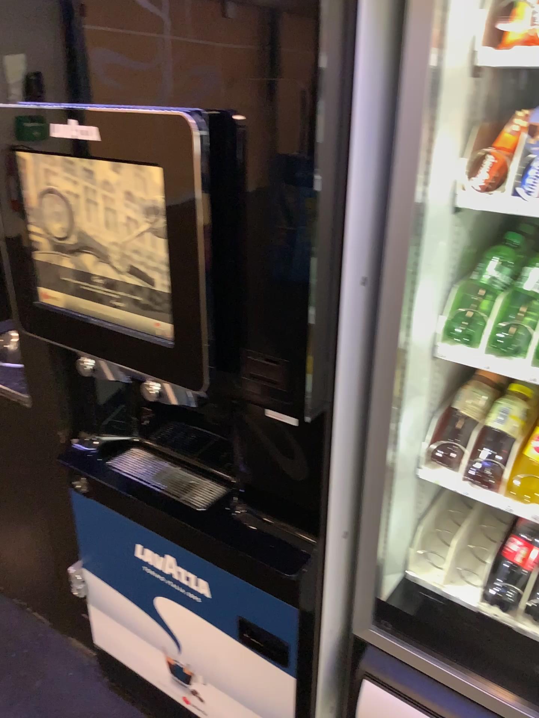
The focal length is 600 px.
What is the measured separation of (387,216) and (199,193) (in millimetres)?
278

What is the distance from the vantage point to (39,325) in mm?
1111

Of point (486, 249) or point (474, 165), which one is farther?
point (486, 249)

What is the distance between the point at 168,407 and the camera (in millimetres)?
1133

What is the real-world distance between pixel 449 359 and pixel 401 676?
2.07 ft

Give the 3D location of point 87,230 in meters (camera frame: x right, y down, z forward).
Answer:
(-0.30, -0.20, 0.98)

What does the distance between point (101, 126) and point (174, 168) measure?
0.16m

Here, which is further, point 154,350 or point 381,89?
point 154,350

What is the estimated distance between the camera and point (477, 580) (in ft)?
4.28

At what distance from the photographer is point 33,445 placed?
5.17ft

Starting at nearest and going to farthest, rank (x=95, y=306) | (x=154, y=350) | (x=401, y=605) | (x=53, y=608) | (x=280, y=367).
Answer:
(x=280, y=367) → (x=154, y=350) → (x=95, y=306) → (x=401, y=605) → (x=53, y=608)

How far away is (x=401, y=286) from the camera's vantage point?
0.96m

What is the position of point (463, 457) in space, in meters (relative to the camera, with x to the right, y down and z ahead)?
(0.40, 0.22, 1.22)

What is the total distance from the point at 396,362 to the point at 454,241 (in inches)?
9.3

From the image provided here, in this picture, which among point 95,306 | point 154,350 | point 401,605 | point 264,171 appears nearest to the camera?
point 264,171

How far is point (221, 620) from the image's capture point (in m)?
1.26

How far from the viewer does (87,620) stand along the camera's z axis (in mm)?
1777

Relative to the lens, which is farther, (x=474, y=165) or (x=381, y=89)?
(x=474, y=165)

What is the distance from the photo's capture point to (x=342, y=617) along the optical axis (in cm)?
121

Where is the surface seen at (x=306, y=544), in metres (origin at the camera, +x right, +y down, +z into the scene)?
(0.07, 0.36, 1.12)

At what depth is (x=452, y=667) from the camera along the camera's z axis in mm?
1123

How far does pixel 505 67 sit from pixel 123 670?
172cm

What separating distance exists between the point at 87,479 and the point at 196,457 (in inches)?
13.3
